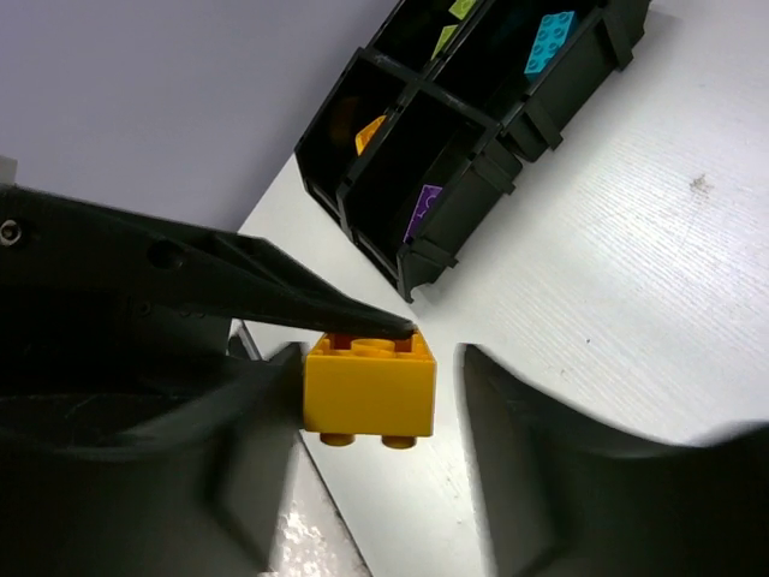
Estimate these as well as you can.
Input: Someone named the side of the orange lego near column 367, row 385 that the cyan brick near column 556, row 27 is on and got it right. Which side did they name, left or right?
Output: right
Input: With a horizontal ruler's zero at the left edge of the photo, which has the smaller reading, the cyan brick near column 556, row 27 or the orange lego near column 367, row 385?
Output: the orange lego
Input: Dragging both straight at the camera, does the orange lego near column 367, row 385 reach it after the cyan brick near column 556, row 27?
Output: no
